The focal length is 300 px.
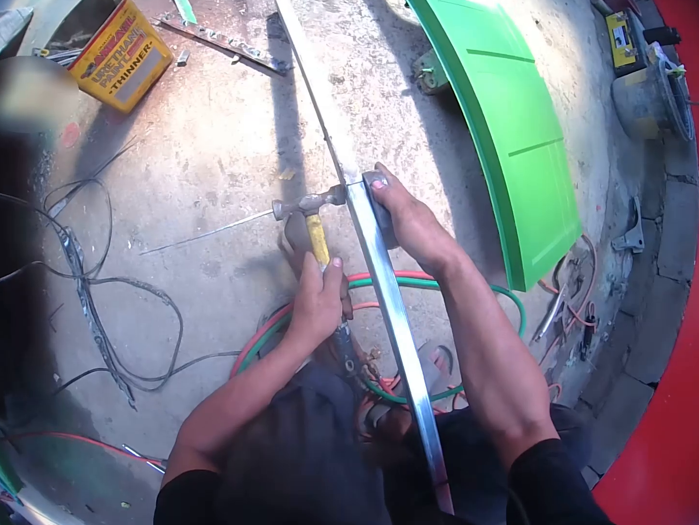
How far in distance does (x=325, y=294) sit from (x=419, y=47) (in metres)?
0.583

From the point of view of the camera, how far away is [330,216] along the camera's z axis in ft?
1.830

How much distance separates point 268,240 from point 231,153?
0.599ft

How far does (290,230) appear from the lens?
19.76 inches

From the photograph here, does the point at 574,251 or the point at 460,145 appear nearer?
the point at 460,145

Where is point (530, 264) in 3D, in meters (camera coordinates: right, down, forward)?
(0.377, 0.003, 0.533)

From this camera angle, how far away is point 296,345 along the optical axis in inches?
14.19

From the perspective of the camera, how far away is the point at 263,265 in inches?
21.58

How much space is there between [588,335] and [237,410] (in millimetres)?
1117

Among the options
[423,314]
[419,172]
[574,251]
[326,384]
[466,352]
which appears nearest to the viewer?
[466,352]

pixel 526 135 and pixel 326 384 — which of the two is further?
pixel 526 135

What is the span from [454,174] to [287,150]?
13.82 inches

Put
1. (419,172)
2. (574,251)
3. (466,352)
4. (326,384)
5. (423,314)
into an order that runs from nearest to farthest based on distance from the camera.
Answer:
(466,352) → (326,384) → (419,172) → (423,314) → (574,251)

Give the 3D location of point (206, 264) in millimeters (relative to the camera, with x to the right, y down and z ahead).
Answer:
(-272, 3, 520)

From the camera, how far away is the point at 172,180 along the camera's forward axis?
475mm

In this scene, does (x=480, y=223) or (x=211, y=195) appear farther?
(x=480, y=223)

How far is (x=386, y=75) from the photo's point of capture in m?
0.520

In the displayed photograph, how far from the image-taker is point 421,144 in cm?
56.6

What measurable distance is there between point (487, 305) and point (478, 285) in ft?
0.082

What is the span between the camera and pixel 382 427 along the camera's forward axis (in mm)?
625

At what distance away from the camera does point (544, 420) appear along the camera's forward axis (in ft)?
0.807

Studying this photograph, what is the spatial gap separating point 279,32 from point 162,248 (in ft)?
1.621

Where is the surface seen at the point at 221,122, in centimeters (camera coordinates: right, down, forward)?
(-23.8, -26.5, 47.6)
